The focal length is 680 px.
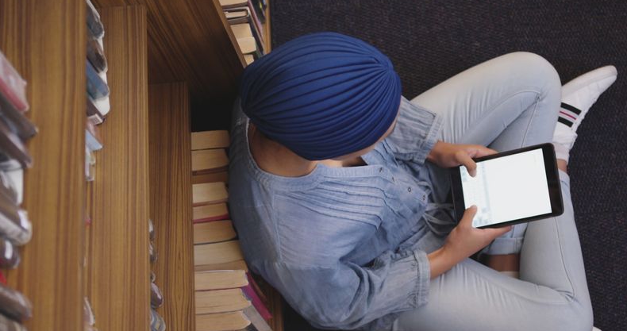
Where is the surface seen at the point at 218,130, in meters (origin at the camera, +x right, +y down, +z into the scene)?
(-0.19, -0.07, 1.37)

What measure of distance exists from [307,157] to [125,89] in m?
0.28

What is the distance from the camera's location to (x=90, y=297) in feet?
2.90

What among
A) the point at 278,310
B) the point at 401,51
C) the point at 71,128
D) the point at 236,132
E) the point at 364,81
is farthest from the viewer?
the point at 401,51

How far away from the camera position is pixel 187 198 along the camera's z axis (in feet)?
4.08

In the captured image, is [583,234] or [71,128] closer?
[71,128]

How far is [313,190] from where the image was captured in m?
1.15

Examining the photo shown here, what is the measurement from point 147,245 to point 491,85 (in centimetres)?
87

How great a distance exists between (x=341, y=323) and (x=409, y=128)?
1.36 ft

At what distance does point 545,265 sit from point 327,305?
0.48m

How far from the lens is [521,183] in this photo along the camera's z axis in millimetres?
1315

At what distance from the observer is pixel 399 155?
1.42 m

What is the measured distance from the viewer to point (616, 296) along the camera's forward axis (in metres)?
1.63

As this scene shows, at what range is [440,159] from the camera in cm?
143

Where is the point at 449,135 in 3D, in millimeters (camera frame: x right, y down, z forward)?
(297, -66, 1484)

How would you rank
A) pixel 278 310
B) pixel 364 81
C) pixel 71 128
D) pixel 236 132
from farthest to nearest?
1. pixel 278 310
2. pixel 236 132
3. pixel 364 81
4. pixel 71 128

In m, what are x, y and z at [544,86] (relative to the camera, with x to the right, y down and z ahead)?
(0.50, -0.17, 1.48)

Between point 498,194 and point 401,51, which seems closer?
point 498,194

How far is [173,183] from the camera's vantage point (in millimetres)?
1238

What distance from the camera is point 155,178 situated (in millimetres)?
1236

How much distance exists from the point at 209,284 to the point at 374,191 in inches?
13.8

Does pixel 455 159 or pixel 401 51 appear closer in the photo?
pixel 455 159

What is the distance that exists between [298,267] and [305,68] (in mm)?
368
